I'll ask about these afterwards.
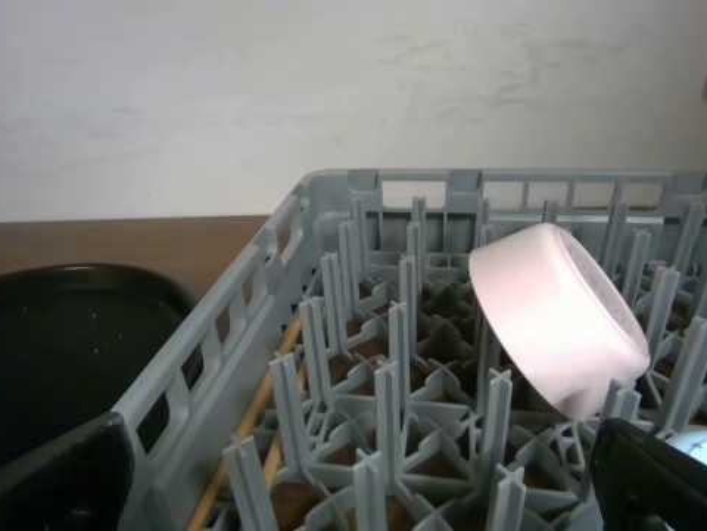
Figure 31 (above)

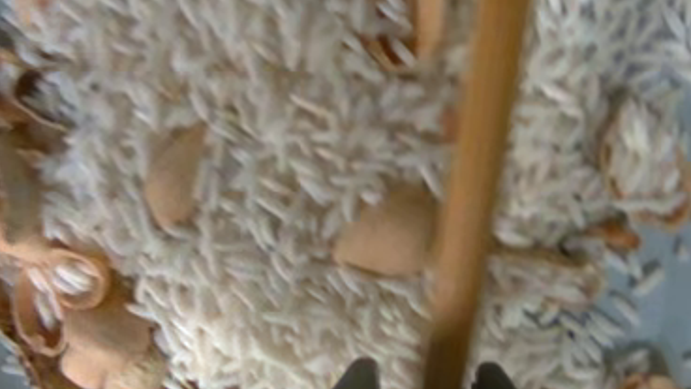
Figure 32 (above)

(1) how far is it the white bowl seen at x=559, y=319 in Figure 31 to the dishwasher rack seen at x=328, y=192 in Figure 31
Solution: That's roughly 11.2 inches.
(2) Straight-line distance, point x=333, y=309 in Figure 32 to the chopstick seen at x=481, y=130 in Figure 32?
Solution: That's roughly 1.6 inches.
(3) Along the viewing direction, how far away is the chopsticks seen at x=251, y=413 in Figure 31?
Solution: 12.0 inches.
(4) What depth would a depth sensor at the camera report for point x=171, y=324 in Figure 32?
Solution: I'd estimate 4.5 inches.
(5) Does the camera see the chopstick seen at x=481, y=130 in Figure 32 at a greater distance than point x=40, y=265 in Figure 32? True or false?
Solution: false
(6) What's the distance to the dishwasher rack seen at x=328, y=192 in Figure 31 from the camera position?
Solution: 18.7 inches from the camera.
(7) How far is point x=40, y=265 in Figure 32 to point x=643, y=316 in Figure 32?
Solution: That's roughly 4.4 inches.
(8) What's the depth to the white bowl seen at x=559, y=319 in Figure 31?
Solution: The camera is 9.6 inches from the white bowl seen at x=559, y=319 in Figure 31.
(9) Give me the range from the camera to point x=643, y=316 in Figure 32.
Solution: Approximately 4.0 inches.
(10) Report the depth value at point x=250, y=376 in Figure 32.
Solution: Maybe 4.5 inches.
